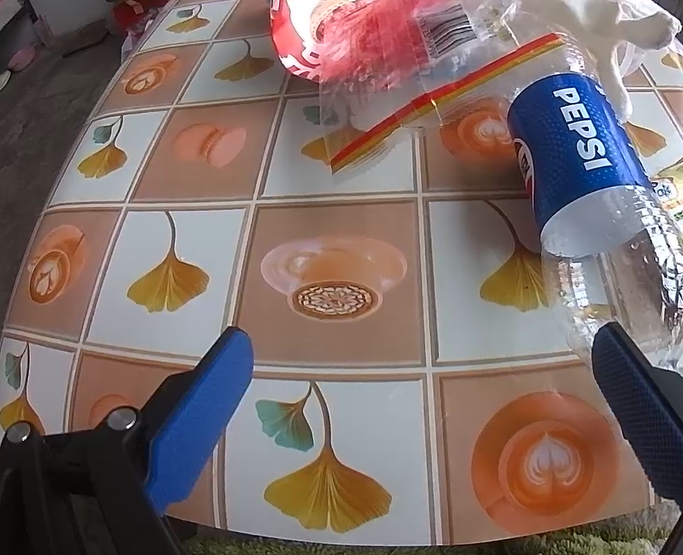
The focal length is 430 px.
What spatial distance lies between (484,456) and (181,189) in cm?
23.2

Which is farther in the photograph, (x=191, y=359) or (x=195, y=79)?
(x=195, y=79)

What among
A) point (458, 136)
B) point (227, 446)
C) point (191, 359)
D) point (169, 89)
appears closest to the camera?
point (227, 446)

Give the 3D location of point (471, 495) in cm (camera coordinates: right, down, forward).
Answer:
(4.9, 9.4, 15.7)

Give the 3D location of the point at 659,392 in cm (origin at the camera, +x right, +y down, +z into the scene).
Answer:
(6.1, 2.6, 6.5)

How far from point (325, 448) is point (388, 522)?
4.2cm

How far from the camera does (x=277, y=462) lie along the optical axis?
0.177 metres

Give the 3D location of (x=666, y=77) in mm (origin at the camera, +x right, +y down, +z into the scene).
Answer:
(265, -161, 247)

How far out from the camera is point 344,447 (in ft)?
0.578

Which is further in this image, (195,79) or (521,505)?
(195,79)

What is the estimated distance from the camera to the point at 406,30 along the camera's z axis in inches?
7.69

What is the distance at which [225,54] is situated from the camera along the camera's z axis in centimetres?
33.8

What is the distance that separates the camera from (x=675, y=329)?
125 millimetres

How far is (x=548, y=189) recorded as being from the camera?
0.168 metres

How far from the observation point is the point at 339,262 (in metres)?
0.221

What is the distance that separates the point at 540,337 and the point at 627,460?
7.5 centimetres

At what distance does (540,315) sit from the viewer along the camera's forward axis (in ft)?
0.621

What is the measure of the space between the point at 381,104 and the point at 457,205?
73 mm

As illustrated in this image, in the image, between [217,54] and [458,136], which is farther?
[217,54]

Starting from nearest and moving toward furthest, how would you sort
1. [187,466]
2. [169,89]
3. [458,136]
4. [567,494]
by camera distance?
[187,466], [567,494], [458,136], [169,89]

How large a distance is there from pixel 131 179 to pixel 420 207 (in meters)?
0.204

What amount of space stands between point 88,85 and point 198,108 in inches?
55.81

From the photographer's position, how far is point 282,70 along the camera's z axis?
1.023ft
